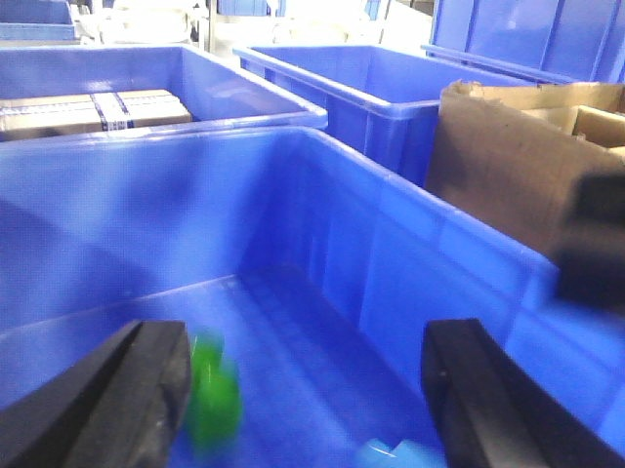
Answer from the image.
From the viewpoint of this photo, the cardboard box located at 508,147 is 49 cm away.
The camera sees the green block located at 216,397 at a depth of 33 cm.
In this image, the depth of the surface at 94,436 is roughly 8 cm.
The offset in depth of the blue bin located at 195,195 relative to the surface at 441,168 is -16 cm.
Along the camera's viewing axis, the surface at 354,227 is 43 cm out.
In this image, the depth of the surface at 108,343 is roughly 10 cm.
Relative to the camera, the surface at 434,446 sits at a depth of 34 cm.
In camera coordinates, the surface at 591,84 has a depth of 65 cm.
